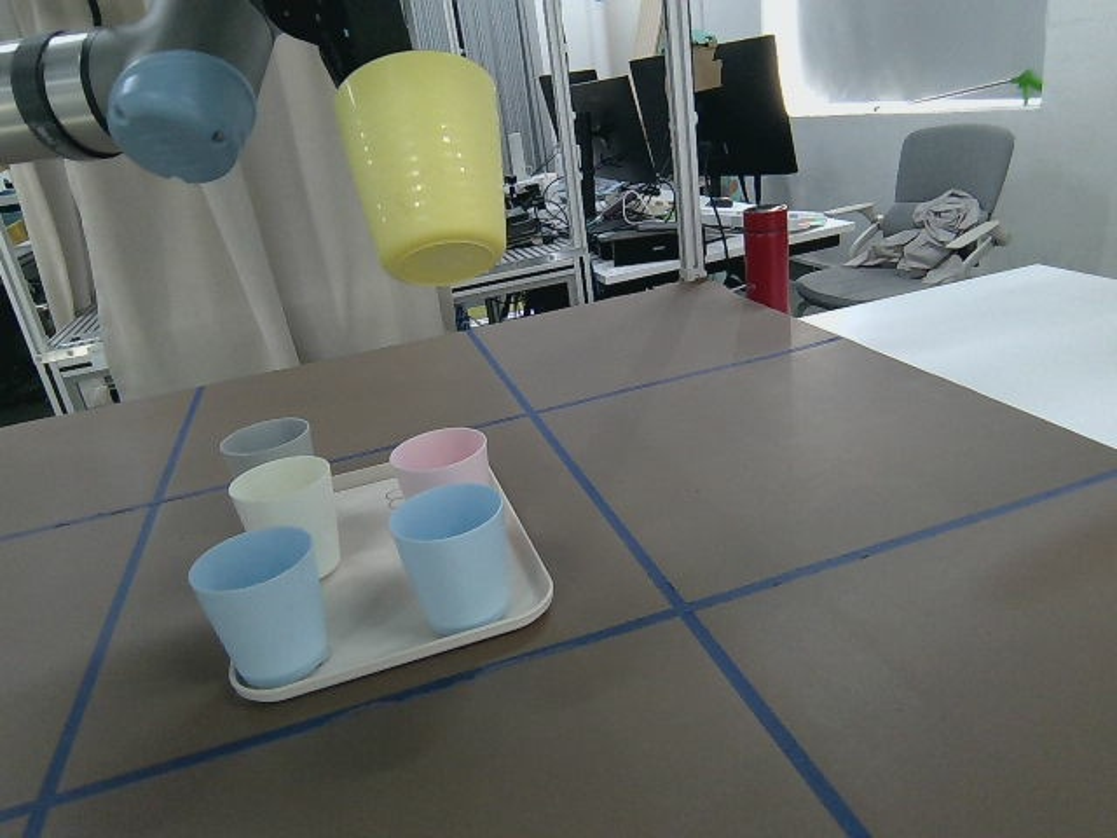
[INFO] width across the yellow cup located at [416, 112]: 8 centimeters
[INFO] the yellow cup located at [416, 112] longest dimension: 12 centimeters
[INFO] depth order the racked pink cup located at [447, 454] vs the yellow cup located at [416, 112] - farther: the racked pink cup
